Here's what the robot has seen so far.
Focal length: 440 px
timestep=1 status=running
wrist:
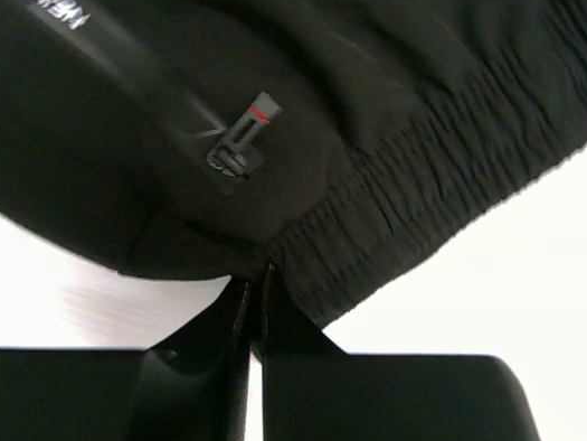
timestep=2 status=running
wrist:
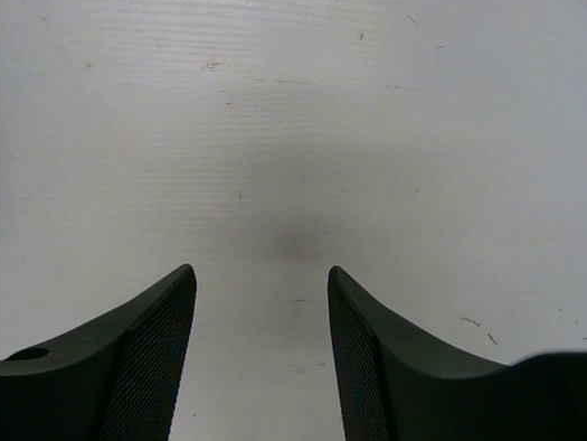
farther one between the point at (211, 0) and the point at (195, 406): point at (195, 406)
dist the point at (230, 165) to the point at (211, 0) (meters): 0.085
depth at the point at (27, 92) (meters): 0.230
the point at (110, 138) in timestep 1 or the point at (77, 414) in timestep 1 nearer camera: point at (77, 414) in timestep 1
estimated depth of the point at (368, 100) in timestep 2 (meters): 0.238
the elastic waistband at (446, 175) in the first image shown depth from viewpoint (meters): 0.145
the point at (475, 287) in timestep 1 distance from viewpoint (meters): 0.177
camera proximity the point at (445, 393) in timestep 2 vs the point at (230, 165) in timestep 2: point at (445, 393) in timestep 2
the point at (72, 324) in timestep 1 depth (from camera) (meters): 0.145
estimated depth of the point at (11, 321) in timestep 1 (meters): 0.140
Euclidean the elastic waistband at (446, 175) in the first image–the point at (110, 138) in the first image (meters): 0.106
